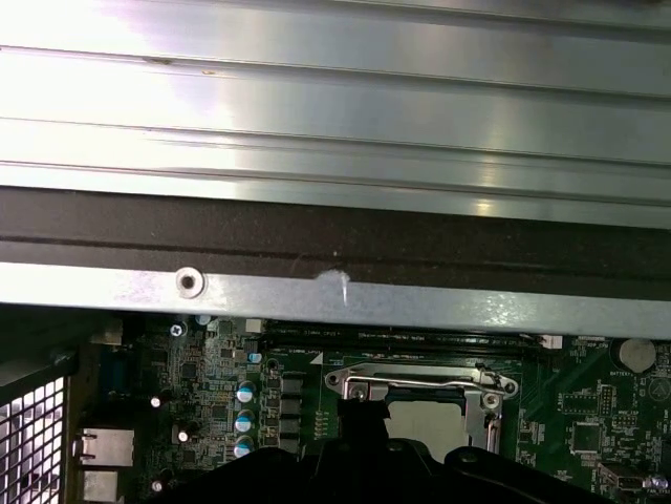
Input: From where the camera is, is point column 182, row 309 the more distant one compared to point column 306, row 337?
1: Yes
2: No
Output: 2: No
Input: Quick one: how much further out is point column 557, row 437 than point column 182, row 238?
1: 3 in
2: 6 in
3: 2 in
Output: 2: 6 in
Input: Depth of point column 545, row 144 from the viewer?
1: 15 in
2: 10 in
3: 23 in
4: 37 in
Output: 2: 10 in
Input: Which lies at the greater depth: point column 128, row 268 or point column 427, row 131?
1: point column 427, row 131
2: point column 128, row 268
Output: 1: point column 427, row 131
